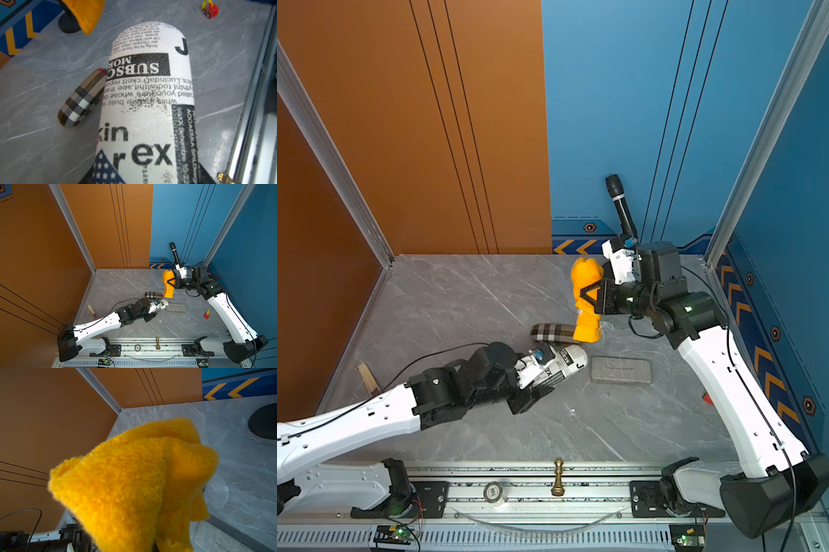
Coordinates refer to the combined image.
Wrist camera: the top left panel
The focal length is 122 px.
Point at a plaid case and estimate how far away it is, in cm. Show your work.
Position in the image: (82, 98)
Edge pixels: (75, 89), (93, 106)
Size in pixels = √((93 − 75)² + (106 − 89)²) = 25 px
True size ≈ 6.1 cm
Depth = focal length × true size ÷ size in pixels = 122 × 6.1 ÷ 25 = 29.8 cm
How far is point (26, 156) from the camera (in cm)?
28.8
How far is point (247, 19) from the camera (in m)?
0.389
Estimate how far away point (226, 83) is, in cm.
31.0
